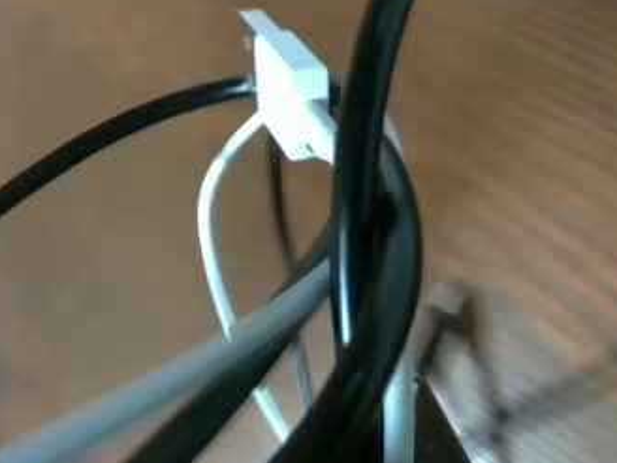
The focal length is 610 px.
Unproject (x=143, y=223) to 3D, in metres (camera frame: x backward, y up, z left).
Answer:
(-0.354, 0.005, 0.091)

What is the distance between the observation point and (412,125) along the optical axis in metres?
0.27

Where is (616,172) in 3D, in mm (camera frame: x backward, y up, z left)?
(-222, 23, -118)

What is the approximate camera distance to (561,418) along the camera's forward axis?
0.729 ft

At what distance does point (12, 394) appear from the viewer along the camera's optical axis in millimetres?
396

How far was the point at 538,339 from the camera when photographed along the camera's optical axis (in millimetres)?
230

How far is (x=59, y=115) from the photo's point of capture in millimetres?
409

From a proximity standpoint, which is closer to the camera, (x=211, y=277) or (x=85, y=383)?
(x=211, y=277)

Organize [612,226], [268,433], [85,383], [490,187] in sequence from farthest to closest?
[85,383] > [268,433] > [490,187] > [612,226]

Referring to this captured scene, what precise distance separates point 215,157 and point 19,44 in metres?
0.21

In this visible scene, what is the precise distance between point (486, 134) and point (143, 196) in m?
0.20

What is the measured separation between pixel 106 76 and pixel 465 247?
25.6 centimetres

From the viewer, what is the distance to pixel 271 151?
312 mm

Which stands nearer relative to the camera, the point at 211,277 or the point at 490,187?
the point at 490,187

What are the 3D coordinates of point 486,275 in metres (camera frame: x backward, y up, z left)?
(-0.245, -0.018, -0.073)

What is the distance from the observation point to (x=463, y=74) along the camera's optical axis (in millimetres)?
261

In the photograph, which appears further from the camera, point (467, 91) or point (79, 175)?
point (79, 175)

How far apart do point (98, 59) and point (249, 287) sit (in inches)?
7.52

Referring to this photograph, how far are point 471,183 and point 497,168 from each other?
13 millimetres

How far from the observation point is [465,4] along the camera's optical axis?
265mm

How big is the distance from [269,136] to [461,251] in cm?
11.8

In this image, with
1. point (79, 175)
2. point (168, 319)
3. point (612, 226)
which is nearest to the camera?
point (612, 226)

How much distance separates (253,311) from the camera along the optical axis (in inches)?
12.01
